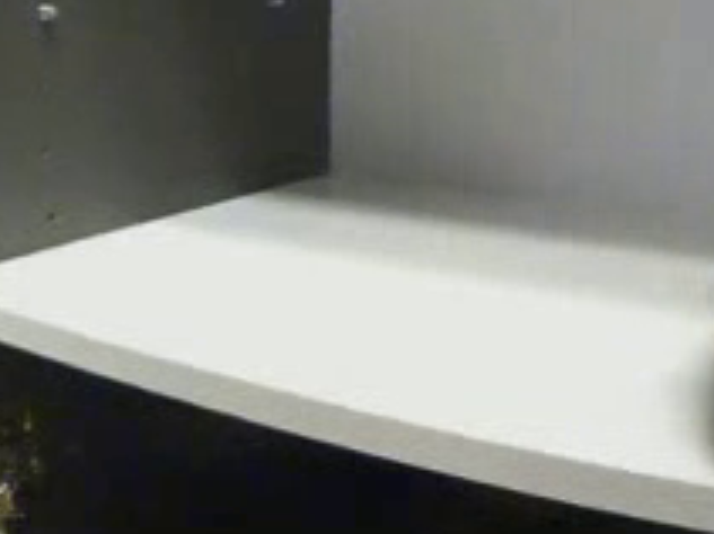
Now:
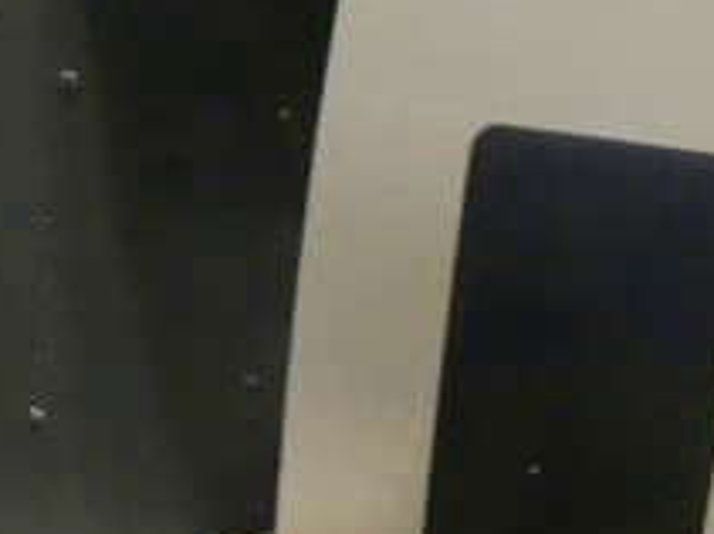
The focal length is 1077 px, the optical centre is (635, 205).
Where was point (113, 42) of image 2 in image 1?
out of view
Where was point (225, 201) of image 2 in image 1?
out of view
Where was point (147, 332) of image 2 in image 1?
out of view
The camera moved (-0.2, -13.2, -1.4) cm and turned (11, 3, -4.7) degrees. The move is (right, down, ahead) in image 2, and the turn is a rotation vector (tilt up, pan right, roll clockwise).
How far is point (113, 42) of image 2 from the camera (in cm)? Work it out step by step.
Same point in image 1: out of view, so can't triangulate
Depth by eye: about 42.9 cm
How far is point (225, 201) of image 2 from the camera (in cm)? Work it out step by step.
Same point in image 1: out of view, so can't triangulate
Depth by eye: about 52.3 cm
